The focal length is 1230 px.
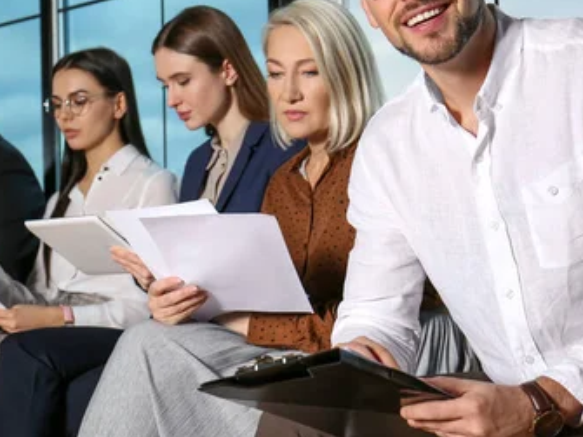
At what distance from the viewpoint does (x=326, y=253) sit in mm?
2287

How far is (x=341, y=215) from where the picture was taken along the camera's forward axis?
2.30 metres

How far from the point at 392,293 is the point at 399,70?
1.39m

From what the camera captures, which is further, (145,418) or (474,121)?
(145,418)

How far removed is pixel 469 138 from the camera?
67.1 inches

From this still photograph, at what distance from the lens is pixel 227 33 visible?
9.41ft

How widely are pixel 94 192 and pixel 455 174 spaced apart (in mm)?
1561

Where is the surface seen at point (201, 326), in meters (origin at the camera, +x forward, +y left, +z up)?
(2.28, 0.17, -0.20)

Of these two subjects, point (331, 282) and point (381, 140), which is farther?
point (331, 282)

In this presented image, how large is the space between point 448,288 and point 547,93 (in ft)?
1.05

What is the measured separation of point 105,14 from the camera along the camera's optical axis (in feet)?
13.8

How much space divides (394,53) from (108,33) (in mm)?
1384

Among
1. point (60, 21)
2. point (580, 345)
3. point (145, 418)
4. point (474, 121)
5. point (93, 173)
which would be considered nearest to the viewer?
point (580, 345)

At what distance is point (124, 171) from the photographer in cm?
311

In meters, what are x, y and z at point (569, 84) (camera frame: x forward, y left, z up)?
(1.64, -0.37, 0.18)

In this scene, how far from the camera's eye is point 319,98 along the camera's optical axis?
240 centimetres

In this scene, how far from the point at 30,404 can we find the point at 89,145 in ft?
2.98

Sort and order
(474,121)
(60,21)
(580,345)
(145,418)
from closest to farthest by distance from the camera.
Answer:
(580,345)
(474,121)
(145,418)
(60,21)

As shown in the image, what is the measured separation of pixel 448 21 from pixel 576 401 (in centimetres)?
57

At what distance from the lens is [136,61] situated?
4.07 m

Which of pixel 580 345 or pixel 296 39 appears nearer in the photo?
pixel 580 345

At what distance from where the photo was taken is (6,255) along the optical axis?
3.13 meters

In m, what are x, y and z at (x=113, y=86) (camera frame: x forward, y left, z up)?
(3.18, 0.46, 0.34)
